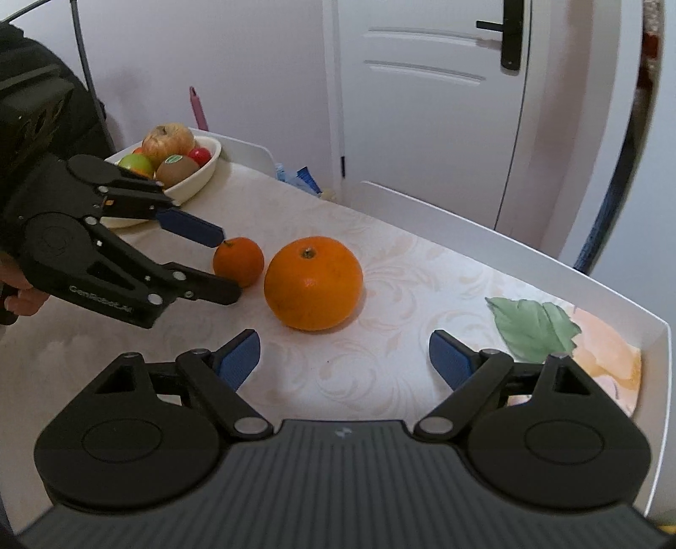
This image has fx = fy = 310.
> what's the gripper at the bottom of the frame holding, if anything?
Nothing, its jaws are open and empty.
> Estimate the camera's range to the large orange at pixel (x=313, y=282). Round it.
~17 centimetres
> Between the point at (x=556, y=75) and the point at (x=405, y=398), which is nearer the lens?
The point at (x=405, y=398)
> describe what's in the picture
Two orange citrus fruits, one big and one small, sit on a patterned table with a second black gripper reaching in from the left, and a bowl of fruit and a white door behind.
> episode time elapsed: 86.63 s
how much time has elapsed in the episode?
86.63 s
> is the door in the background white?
Yes, it's white
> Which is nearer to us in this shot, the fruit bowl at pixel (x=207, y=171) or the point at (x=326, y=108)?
The fruit bowl at pixel (x=207, y=171)
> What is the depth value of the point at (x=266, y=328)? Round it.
~19 centimetres
